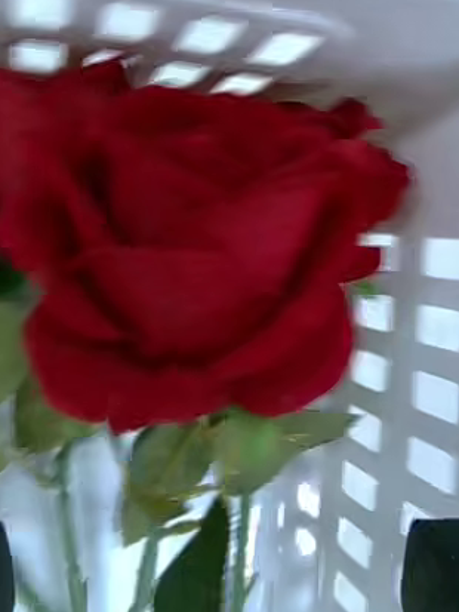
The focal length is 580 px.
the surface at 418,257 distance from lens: 0.22m
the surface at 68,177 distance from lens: 0.14m
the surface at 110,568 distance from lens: 0.26m
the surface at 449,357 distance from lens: 0.22m
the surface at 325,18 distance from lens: 0.15m
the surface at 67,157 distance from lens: 0.14m
